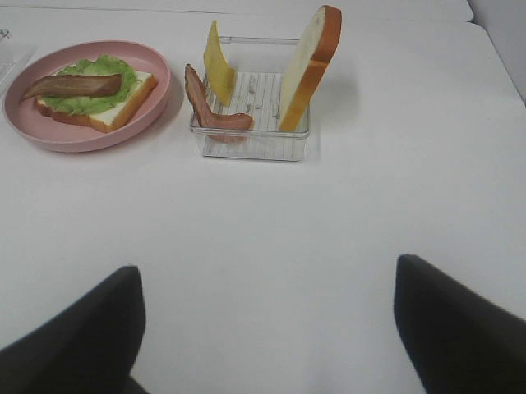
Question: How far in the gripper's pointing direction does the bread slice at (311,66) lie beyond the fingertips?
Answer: Estimated 34.5cm.

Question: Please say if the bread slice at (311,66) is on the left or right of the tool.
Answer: Hmm, right.

